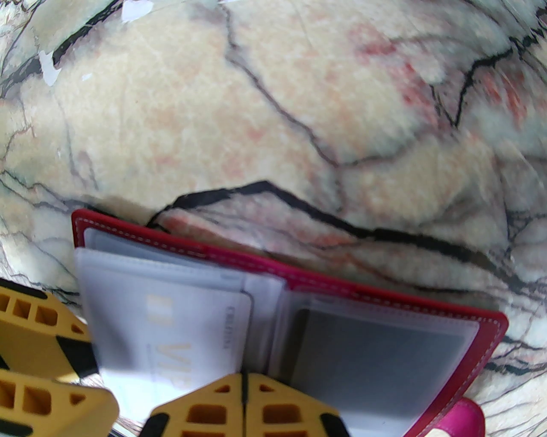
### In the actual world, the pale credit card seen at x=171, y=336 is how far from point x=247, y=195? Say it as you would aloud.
Five centimetres

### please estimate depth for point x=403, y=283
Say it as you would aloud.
Seven centimetres

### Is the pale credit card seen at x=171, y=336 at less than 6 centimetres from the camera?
No

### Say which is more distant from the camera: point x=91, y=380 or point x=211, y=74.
Point x=91, y=380

